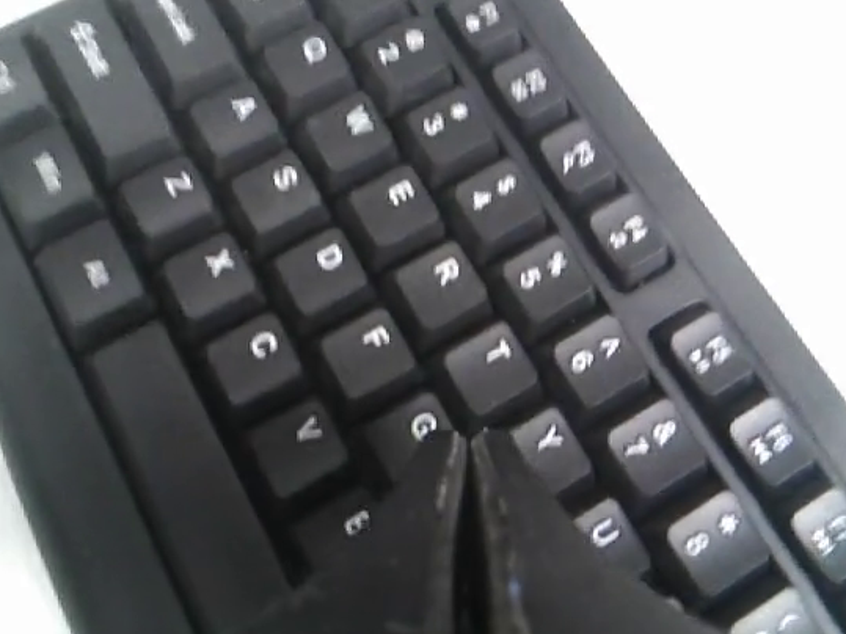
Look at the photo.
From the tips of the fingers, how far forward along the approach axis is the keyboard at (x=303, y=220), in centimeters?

4.9

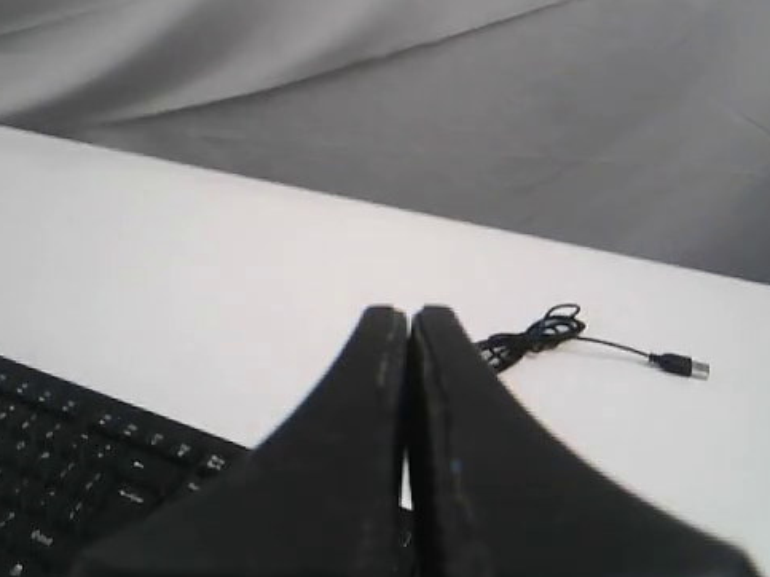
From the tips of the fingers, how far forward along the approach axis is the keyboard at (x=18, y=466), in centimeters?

25.8

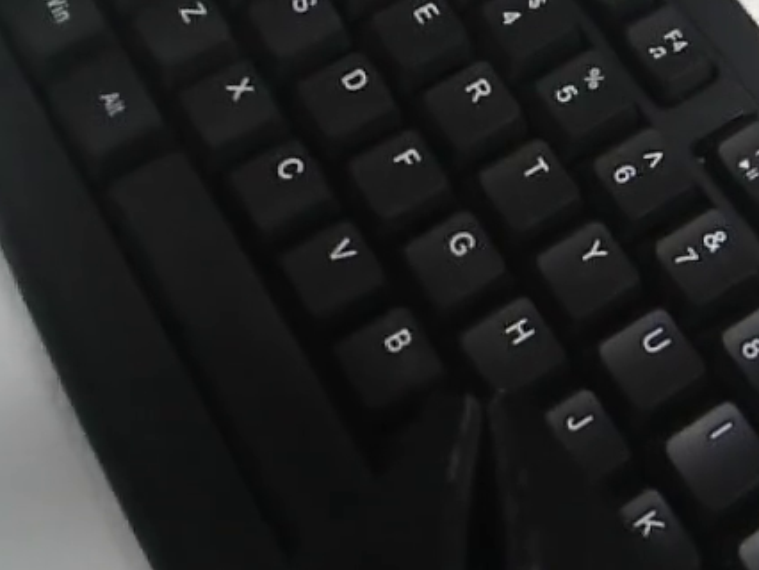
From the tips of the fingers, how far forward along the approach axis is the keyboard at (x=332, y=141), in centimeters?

5.6

